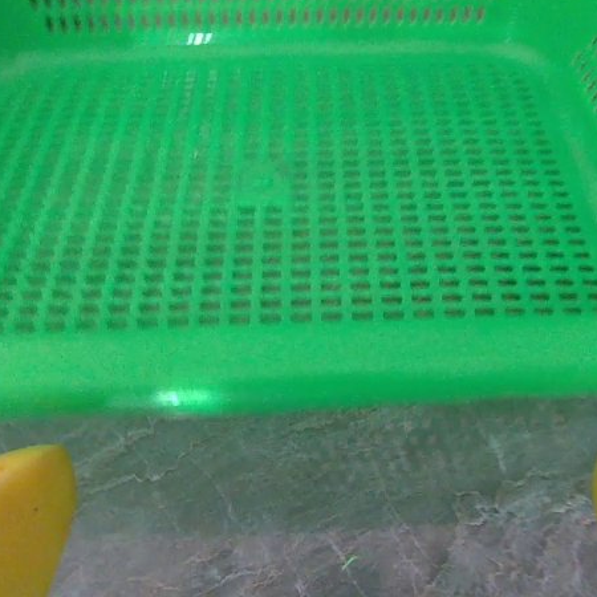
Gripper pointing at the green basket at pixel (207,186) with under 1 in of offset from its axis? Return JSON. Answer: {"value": false}
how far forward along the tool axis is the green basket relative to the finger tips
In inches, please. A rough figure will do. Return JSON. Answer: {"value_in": 6}
